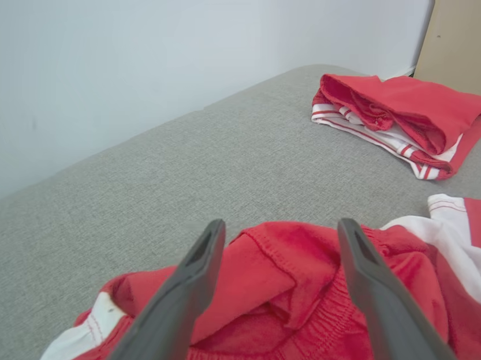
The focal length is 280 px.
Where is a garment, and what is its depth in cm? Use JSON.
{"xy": [425, 120], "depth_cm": 27.6}
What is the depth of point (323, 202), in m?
0.25
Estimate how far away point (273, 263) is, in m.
0.14
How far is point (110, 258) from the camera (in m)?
0.21
